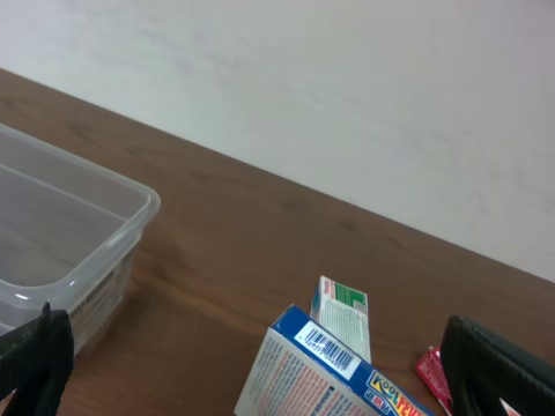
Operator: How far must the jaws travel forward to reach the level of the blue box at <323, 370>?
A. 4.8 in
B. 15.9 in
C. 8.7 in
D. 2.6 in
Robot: D. 2.6 in
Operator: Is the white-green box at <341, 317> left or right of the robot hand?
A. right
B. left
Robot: A. right
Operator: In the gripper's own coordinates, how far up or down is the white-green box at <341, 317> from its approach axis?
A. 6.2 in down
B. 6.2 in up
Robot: A. 6.2 in down
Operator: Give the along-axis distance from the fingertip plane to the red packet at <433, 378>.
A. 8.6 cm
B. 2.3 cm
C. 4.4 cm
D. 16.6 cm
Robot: D. 16.6 cm
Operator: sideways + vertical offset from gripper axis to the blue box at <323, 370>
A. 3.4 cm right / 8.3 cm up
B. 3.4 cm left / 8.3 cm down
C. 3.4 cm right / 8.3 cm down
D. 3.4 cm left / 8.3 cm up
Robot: C. 3.4 cm right / 8.3 cm down
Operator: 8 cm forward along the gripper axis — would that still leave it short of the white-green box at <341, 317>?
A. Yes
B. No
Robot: A. Yes
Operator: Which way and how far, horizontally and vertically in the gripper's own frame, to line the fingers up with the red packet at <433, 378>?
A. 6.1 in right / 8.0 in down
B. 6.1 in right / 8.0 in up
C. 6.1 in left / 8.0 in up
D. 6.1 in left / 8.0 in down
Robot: A. 6.1 in right / 8.0 in down
